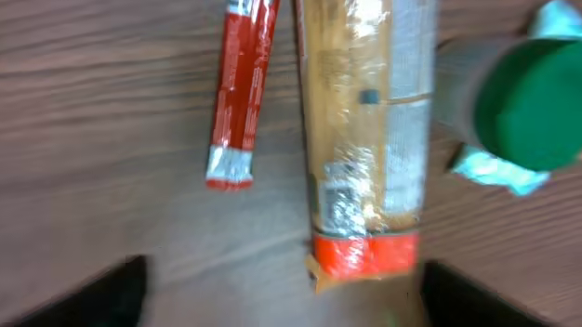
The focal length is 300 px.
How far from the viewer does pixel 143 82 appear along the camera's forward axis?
0.187 metres

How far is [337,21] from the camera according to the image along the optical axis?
0.534 feet

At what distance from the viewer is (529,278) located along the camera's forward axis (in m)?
0.325

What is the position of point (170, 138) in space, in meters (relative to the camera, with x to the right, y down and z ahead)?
(-0.082, -0.017, 0.204)

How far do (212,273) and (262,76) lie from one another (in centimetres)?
16.9

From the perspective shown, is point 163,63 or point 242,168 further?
point 242,168

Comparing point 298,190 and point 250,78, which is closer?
point 250,78

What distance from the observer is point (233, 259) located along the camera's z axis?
0.252 meters

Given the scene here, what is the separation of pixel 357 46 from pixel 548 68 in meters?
0.088

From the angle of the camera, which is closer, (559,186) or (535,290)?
(559,186)

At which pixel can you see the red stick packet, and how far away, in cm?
[238, 88], 18.7 cm

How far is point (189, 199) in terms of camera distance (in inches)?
8.81

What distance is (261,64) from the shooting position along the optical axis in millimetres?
186

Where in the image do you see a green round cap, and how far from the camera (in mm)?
(535,102), 143 mm

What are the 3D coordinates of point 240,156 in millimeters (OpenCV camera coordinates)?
(-35, -5, 206)

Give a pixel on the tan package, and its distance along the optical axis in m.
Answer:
[368,136], 0.190 m

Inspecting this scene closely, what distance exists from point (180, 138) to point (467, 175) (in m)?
0.219

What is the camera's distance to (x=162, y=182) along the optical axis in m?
0.215

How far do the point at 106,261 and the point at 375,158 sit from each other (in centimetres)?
21.7

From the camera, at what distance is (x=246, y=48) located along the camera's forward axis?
18.0 cm
